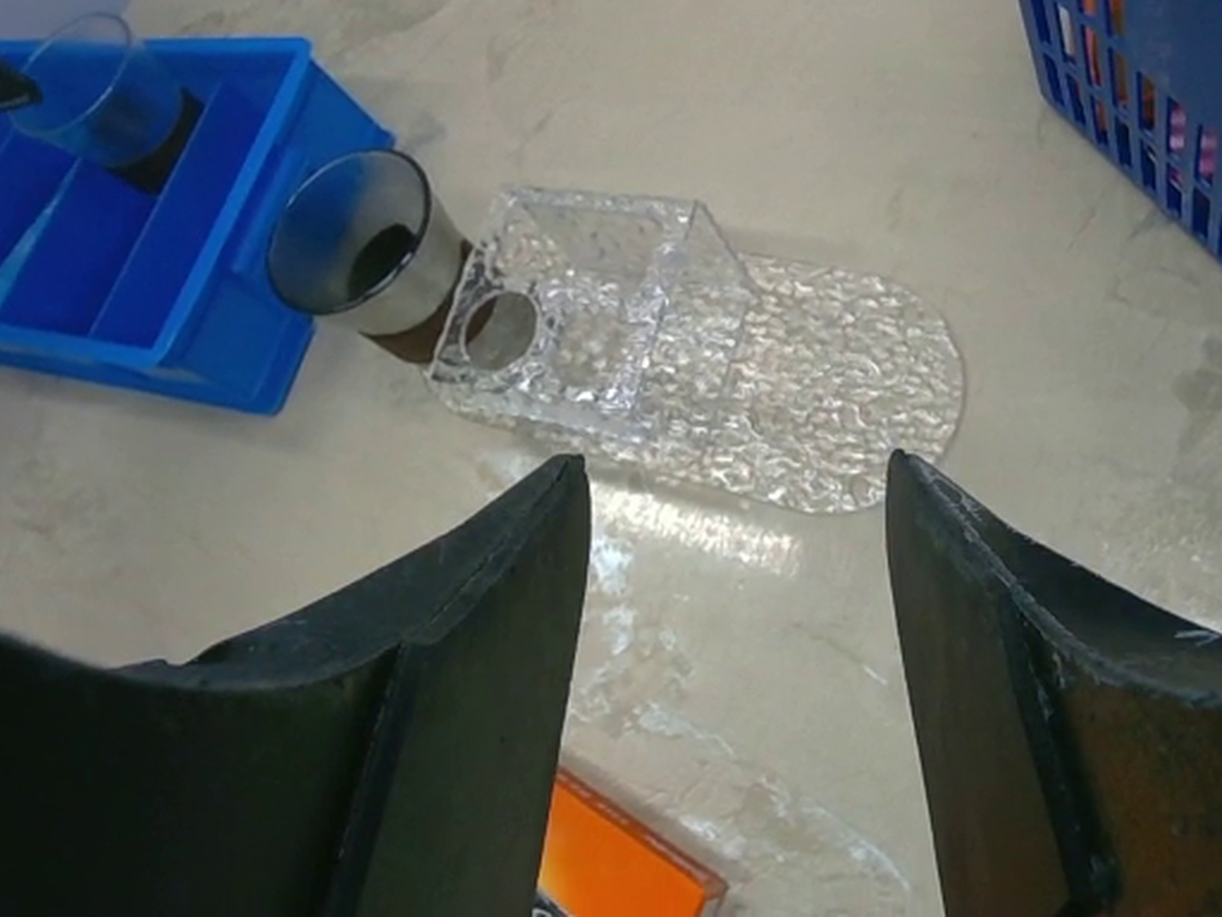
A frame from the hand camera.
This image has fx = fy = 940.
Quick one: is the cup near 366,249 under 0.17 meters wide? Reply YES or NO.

YES

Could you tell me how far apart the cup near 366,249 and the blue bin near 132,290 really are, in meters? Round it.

About 0.17 meters

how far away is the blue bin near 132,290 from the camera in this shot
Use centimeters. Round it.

About 52 centimeters

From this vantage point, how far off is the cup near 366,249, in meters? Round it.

About 0.45 meters

